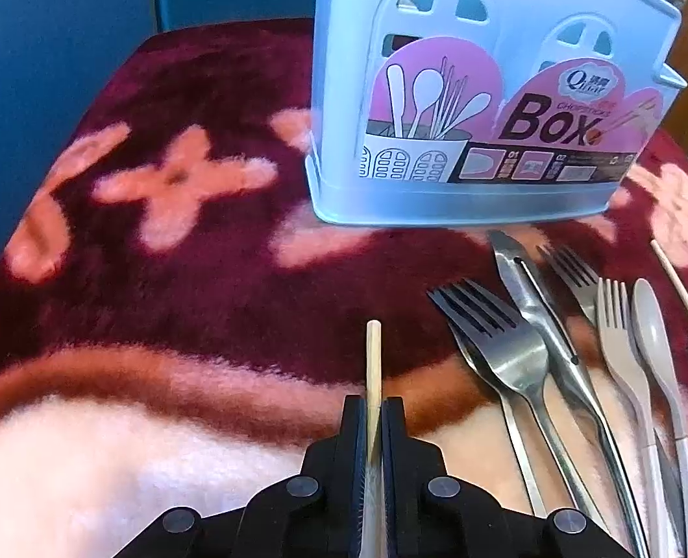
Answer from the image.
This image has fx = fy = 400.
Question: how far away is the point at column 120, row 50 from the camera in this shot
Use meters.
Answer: 0.426 m

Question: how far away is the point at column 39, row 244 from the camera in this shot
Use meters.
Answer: 0.163 m

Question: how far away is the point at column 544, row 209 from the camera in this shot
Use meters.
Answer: 0.195 m

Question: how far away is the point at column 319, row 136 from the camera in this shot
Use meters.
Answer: 0.168 m

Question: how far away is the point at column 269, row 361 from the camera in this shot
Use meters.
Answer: 0.137 m

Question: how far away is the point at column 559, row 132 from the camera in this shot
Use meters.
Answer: 0.151 m

